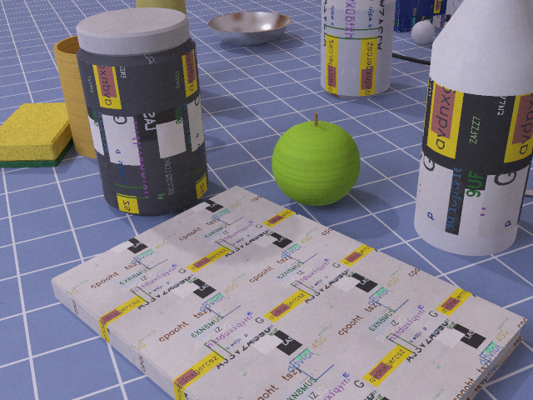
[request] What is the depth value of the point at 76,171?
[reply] Approximately 20.8 inches
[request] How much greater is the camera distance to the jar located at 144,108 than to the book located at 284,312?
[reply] Approximately 2.8 inches
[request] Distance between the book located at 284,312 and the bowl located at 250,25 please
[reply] Approximately 25.5 inches
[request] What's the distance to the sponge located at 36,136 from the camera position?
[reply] Approximately 21.2 inches
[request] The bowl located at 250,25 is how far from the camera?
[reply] Approximately 35.4 inches
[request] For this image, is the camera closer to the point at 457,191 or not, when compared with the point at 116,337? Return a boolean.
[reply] False
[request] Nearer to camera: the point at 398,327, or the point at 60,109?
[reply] The point at 398,327
